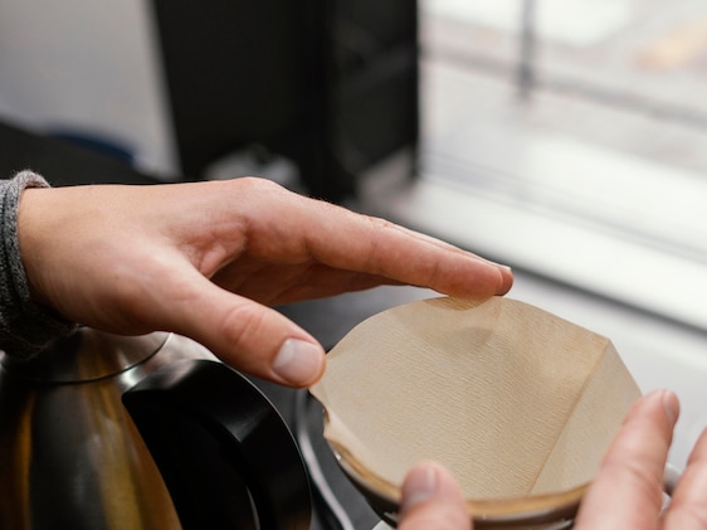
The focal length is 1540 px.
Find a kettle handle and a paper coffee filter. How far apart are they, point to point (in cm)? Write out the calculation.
Kettle handle: at (224, 472), depth ≈ 59.2 cm
Paper coffee filter: at (474, 398), depth ≈ 57.1 cm
Difference across the image ≈ 9.9 cm
Depth difference = 59.2 − 57.1 = 2.1 cm
Distance = √(difference across the image² + depth difference²) = √(9.9² + 2.1²) = 10.1 cm
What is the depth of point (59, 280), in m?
0.600
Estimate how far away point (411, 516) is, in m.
0.477
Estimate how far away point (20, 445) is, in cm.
58.5
